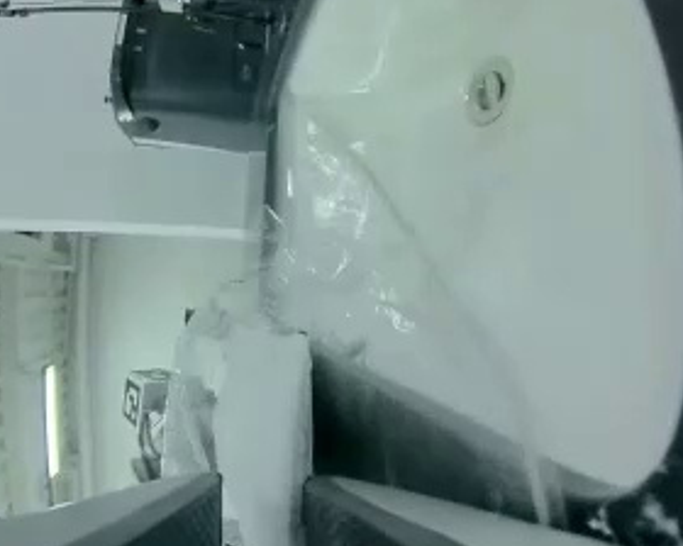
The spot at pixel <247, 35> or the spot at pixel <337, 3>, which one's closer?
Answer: the spot at pixel <337, 3>
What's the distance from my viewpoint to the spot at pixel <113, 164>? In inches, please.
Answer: 35.8 inches
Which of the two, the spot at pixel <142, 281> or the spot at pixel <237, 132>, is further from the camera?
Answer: the spot at pixel <142, 281>
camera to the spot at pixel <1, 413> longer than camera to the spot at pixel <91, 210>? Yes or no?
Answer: yes
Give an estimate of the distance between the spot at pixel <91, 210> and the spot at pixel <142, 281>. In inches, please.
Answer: 138.6 inches
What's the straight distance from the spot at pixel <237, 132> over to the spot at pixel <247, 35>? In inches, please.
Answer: 14.3 inches
